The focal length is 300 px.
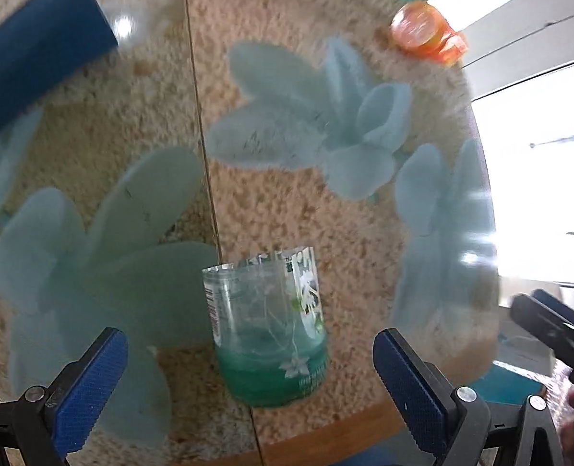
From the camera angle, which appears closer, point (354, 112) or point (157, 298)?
point (157, 298)

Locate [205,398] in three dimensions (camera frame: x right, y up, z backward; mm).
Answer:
(-55, -115, -177)

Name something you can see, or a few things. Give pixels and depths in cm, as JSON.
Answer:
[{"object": "round sand-and-blue-flower patterned table", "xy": [309, 444], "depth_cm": 20.4}]

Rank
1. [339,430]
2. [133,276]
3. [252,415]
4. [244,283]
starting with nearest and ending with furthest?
[244,283]
[133,276]
[252,415]
[339,430]

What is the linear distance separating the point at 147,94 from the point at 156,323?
6.03 inches

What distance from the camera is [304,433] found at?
0.203 metres

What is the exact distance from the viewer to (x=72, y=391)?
0.058 meters

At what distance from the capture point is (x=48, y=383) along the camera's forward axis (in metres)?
0.137

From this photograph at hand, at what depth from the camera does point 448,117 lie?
0.265 metres

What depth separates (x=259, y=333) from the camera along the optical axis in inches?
5.10

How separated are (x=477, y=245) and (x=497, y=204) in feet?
0.269

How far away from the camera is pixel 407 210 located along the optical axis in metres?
0.236

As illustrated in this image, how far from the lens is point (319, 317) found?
14.8 centimetres

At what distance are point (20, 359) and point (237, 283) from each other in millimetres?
178

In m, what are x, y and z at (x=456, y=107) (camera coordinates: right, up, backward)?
(0.195, 0.142, -0.272)

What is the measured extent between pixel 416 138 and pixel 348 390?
0.745 ft

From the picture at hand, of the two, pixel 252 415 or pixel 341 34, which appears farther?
pixel 341 34

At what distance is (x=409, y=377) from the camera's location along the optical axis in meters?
0.082
